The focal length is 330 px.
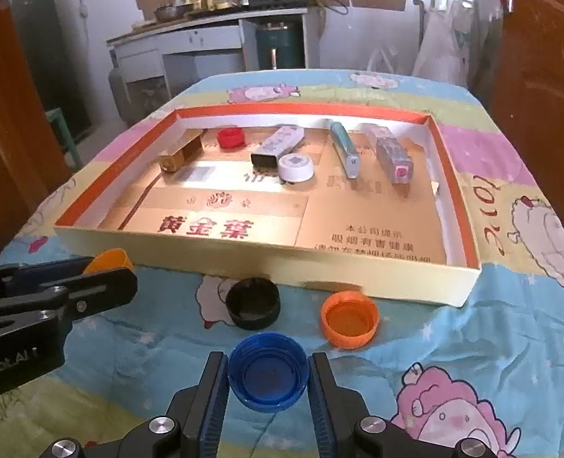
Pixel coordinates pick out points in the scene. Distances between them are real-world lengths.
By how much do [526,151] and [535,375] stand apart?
78.8 cm

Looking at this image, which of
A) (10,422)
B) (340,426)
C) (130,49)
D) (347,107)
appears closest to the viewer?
(340,426)

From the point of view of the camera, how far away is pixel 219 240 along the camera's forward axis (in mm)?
186

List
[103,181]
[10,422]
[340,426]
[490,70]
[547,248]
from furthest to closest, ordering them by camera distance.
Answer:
1. [490,70]
2. [103,181]
3. [547,248]
4. [10,422]
5. [340,426]

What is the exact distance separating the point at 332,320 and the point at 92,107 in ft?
10.28

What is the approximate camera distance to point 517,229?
0.23 meters

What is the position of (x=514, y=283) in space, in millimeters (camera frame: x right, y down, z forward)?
(159, 31, 185)

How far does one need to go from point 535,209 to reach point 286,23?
1681mm

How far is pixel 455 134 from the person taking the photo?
0.36m

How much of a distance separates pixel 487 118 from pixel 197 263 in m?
0.47

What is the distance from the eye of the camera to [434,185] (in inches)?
10.43

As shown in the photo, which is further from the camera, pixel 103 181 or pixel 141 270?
pixel 103 181

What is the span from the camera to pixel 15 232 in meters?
0.29

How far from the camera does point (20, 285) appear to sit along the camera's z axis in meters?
0.13

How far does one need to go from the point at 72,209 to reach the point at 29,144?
149mm

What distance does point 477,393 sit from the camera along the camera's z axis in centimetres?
13.4

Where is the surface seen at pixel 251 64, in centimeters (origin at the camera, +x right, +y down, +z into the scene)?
(-15.7, -91.3, 167.1)

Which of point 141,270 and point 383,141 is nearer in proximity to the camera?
point 141,270

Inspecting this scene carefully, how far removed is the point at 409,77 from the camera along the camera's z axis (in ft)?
1.88

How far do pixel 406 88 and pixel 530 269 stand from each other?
415mm

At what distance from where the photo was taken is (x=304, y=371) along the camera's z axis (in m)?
0.11

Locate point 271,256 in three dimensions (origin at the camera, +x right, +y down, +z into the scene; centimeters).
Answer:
(-0.6, 1.5, 18.4)

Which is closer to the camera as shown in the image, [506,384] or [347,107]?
[506,384]
